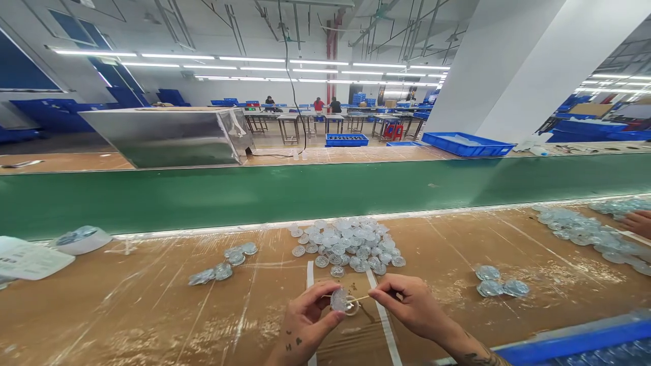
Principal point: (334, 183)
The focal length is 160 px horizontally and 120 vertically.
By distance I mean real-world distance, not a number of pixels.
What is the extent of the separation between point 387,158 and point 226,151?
106.3 centimetres

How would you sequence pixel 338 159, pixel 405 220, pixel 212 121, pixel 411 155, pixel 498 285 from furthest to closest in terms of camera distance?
pixel 411 155 > pixel 338 159 > pixel 212 121 > pixel 405 220 > pixel 498 285

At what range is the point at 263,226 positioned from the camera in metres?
0.56

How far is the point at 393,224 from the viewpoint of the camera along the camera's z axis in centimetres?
57.6

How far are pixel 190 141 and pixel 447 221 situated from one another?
4.419 ft

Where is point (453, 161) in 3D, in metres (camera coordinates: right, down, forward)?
(0.969, -0.238, 1.296)

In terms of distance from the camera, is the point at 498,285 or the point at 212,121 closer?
the point at 498,285

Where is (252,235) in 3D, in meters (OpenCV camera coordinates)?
(-0.272, 0.226, 0.530)

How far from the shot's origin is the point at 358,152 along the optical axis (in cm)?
129.4

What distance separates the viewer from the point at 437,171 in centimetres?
125.9

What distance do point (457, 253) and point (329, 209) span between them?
0.86 meters

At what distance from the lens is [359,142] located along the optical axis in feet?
7.47

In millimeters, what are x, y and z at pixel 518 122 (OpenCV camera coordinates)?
(1614, -713, 1390)

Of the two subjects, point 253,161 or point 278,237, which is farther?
point 253,161

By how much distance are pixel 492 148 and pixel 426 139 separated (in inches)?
21.76

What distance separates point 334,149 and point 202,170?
944 millimetres

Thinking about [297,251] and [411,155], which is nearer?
[297,251]

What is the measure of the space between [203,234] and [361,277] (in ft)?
1.75

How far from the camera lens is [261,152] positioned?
1307 millimetres

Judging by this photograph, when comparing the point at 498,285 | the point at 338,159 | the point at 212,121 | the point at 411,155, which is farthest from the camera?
the point at 411,155

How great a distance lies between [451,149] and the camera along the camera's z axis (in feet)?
4.50

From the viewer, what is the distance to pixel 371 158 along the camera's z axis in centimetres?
115.2

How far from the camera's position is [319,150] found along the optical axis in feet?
4.36
